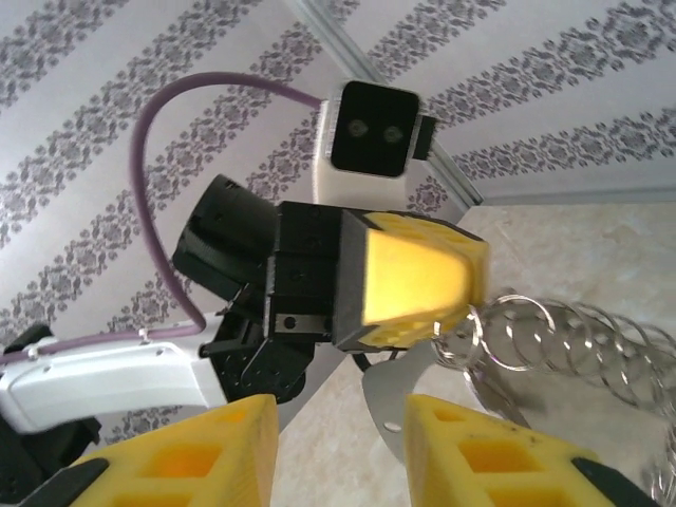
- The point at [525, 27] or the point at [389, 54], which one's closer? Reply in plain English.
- Of the point at [525, 27] and the point at [389, 54], the one nearer the lens is the point at [525, 27].
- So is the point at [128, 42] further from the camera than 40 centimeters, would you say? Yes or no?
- yes
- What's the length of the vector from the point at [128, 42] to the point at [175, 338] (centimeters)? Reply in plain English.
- The point at [128, 42] and the point at [175, 338] sit about 61.4 centimeters from each other.
